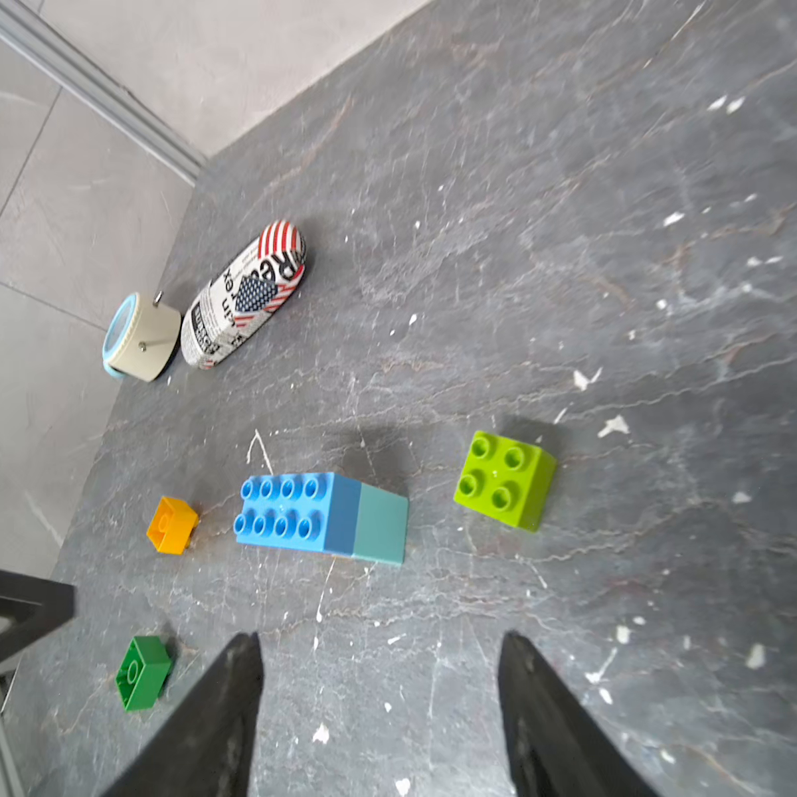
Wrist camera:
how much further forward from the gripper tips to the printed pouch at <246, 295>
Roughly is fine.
0.30 meters
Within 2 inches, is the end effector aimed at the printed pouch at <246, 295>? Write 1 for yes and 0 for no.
0
